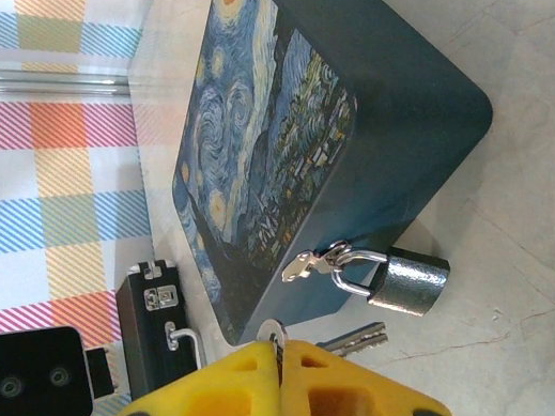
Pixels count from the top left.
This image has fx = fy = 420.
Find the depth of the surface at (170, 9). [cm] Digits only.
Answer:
50.3
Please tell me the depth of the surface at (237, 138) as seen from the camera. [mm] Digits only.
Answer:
201
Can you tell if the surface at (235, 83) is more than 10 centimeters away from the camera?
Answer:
Yes.
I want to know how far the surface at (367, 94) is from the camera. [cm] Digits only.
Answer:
13.1
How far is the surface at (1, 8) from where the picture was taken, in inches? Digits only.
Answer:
22.3
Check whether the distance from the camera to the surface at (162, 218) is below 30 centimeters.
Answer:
No.
